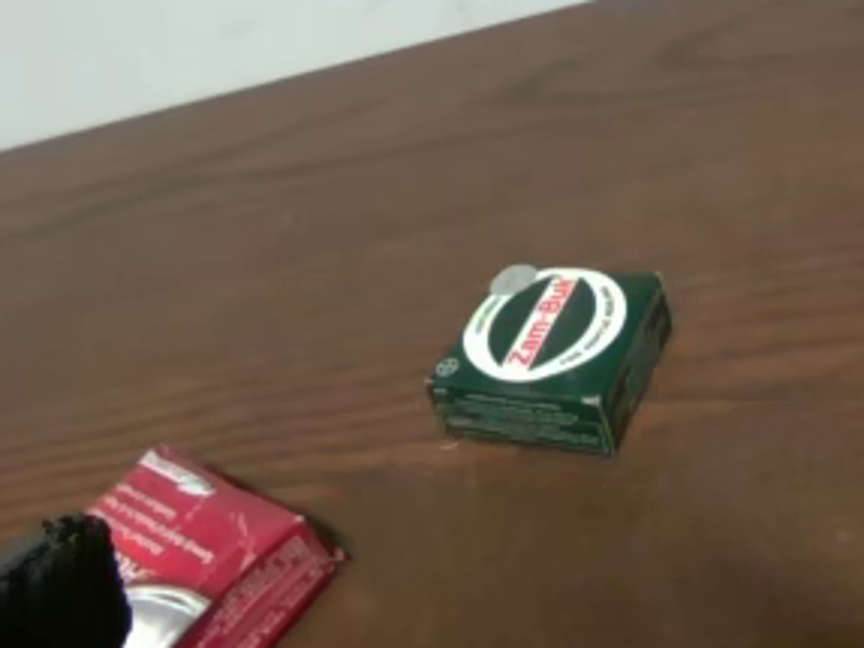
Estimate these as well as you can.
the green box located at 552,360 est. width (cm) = 6.6
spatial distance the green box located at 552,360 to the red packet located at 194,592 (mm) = 122
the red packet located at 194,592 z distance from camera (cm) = 26.1
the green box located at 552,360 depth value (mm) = 314
